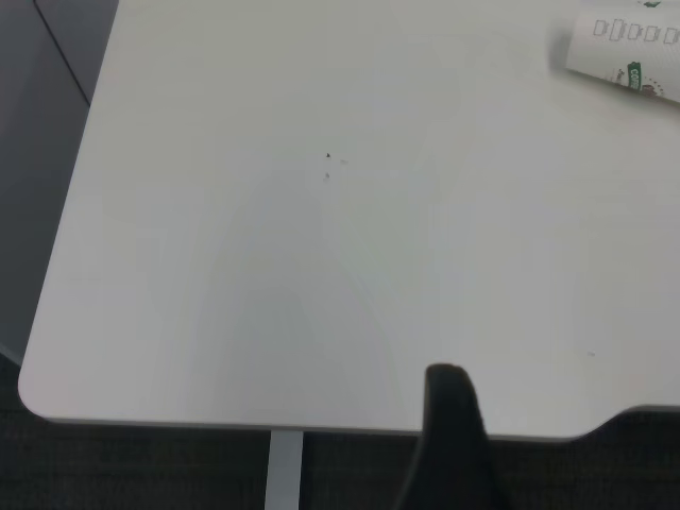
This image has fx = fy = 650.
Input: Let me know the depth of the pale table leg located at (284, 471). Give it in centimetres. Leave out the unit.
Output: 117.7
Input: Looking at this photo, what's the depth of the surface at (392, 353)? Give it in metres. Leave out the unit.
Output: 0.487
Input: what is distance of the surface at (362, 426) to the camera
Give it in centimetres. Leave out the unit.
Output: 46.3
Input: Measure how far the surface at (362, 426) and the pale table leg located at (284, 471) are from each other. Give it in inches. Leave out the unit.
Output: 30.3
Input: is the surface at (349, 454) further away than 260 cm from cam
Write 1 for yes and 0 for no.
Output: 0
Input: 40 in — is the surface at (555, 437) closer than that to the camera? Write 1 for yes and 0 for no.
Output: 1
